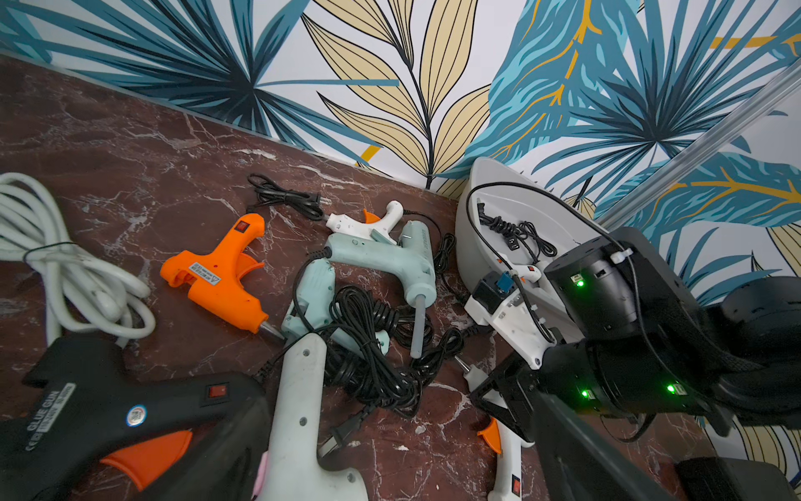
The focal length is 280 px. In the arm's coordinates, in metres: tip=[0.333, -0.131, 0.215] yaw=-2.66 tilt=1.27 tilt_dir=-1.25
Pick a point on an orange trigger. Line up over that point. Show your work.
Orange trigger: at (148, 458)
Going straight down, the gripper lands at: (291, 475)
Error right in the picture: about -0.092 m
Error up in the picture: about 0.006 m
Picture right, in the arm's axes = (cos(yaw), sin(yaw)) = (cos(-2.66), sin(-2.66)) = (-0.886, -0.463)
Picture up, in the arm's axes = (-sin(yaw), cos(yaw)) = (0.463, -0.886)
Move = error right * picture right + error up * picture up = -0.092 * (-0.886, -0.463) + 0.006 * (0.463, -0.886) = (0.084, 0.037) m
Target = tip + move = (0.333, -0.131) + (0.084, 0.037) = (0.417, -0.094) m
Distance to move = sqrt(0.084^2 + 0.037^2) = 0.092 m
Lined up before moving (within 0.02 m)? 0.092 >= 0.02, so no
